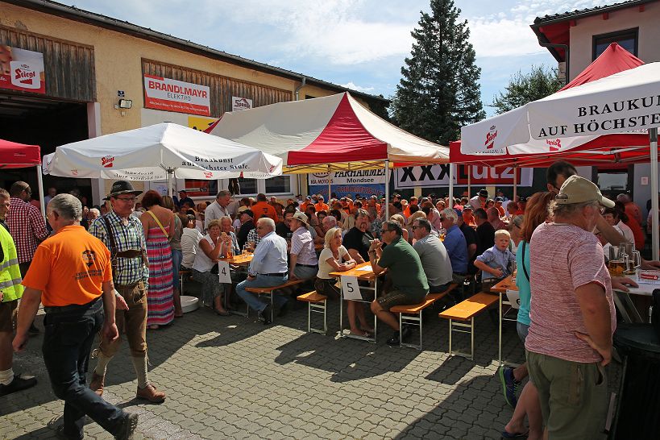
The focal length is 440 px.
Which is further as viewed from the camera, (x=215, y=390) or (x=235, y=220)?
(x=235, y=220)

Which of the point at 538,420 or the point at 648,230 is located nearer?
the point at 538,420

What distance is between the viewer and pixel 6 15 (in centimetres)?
1064

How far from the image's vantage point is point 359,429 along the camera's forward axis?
3.41 meters

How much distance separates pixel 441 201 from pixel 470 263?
342cm

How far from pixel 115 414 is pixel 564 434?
278 centimetres

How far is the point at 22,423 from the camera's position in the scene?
11.8ft

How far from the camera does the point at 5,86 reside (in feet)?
35.1

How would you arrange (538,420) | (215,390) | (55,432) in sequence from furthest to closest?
(215,390)
(55,432)
(538,420)

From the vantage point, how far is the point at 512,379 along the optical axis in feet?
11.9

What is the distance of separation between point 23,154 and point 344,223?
204 inches

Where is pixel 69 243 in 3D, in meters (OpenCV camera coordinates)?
(-1.77, 0.16, 2.99)

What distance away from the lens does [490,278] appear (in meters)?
5.42

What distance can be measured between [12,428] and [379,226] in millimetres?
5721

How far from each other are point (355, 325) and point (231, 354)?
1.55 meters

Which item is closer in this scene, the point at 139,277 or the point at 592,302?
the point at 592,302

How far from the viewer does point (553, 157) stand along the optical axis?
8.33 metres

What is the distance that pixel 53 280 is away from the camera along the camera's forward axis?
9.62ft

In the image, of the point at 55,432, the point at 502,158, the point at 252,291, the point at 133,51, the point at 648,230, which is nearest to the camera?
the point at 55,432

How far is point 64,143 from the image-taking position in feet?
50.5

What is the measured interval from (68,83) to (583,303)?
13.5 meters

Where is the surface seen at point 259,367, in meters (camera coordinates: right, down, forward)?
(-0.75, 1.57, 4.69)

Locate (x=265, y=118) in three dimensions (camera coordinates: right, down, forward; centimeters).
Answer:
(-153, -242, 1040)
